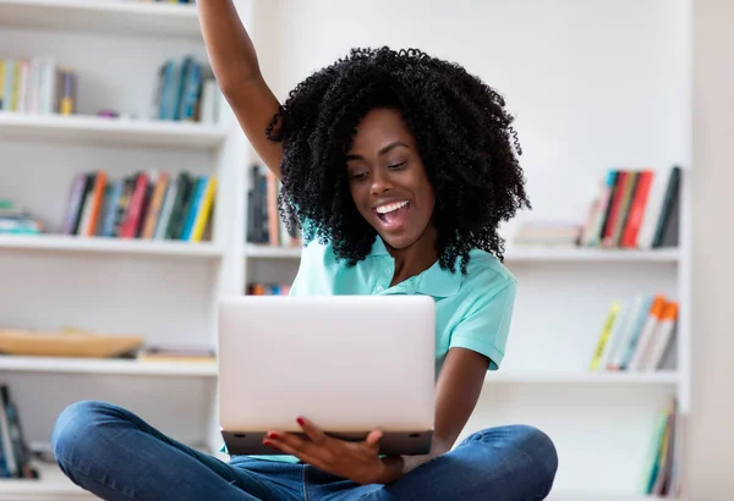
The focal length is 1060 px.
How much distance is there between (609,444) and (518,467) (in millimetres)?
1965

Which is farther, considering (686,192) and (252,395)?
(686,192)

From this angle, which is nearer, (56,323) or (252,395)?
(252,395)

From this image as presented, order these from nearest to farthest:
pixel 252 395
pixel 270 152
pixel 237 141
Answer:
pixel 252 395, pixel 270 152, pixel 237 141

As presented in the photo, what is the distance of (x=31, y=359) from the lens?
9.77 feet

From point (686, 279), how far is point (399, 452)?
6.49 feet

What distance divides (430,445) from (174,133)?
6.29 ft

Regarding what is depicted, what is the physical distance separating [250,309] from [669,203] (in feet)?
6.98

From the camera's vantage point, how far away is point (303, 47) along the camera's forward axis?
3330 mm

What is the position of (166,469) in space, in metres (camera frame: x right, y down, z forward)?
(-0.27, 0.29, 1.42)

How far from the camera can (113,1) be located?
3.08 meters

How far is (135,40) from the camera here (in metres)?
3.37

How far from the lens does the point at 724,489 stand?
330cm

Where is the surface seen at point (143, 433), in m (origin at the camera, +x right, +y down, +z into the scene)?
(-0.30, 0.25, 1.44)

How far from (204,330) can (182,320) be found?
0.25 feet

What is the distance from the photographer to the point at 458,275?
1747 millimetres

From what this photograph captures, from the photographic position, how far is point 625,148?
11.2 feet

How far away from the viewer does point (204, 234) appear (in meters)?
3.32

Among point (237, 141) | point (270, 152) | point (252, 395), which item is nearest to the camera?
point (252, 395)

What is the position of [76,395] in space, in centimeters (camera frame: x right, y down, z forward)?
(-89, 45, 327)

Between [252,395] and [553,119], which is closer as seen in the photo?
[252,395]

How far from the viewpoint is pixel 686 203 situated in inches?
125

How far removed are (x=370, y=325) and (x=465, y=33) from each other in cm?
218
